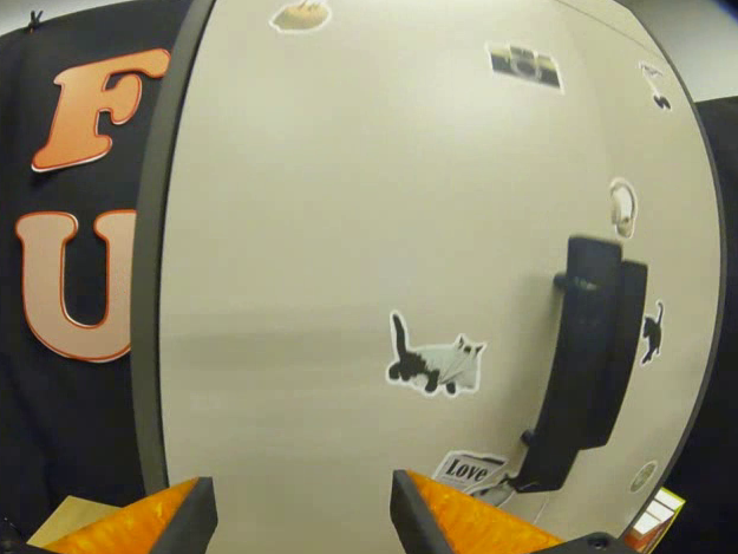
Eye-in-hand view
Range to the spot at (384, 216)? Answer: 21.2 cm
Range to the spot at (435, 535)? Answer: 8.7 cm
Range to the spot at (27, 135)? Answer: 48.9 cm
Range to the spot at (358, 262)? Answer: 21.1 cm
